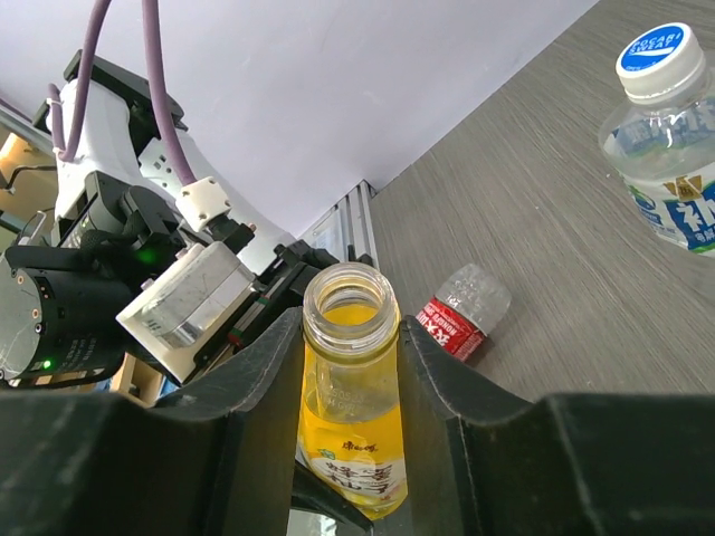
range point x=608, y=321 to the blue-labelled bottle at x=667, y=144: 183 mm.
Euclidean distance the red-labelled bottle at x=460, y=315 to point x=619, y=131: 208 mm.
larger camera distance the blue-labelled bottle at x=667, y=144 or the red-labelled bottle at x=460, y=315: The red-labelled bottle.
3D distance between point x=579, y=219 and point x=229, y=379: 414 mm.
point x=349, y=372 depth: 143 mm.
